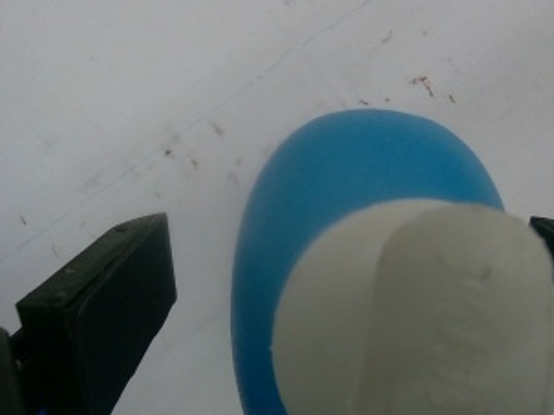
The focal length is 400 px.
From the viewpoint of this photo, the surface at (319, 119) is 23.1 cm away.
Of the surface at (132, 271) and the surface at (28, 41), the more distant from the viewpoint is the surface at (28, 41).
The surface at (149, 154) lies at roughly 23.8 cm from the camera.
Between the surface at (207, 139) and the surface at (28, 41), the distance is 12.3 cm.
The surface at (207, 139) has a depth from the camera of 23.6 cm.
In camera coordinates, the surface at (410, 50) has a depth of 22.9 cm.
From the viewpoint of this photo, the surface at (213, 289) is 23.5 cm away.
